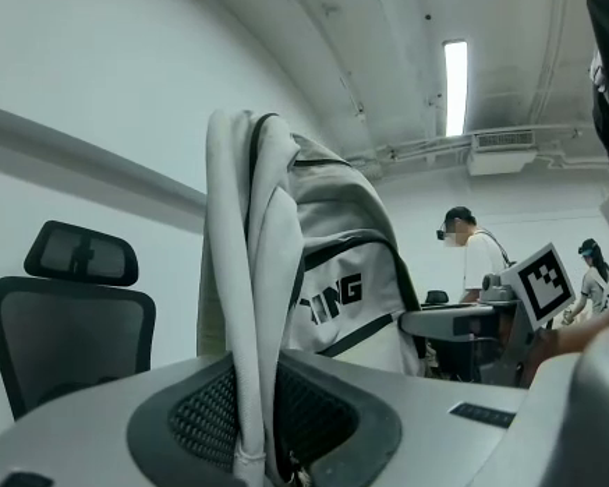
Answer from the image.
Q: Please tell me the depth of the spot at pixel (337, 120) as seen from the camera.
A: 225 cm
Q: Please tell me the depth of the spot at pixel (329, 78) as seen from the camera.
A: 172 cm
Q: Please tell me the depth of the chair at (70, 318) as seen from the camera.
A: 32 cm
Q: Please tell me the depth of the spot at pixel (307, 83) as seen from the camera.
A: 176 cm
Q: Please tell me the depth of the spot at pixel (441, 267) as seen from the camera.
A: 296 cm
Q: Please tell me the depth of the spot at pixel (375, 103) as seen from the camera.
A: 208 cm
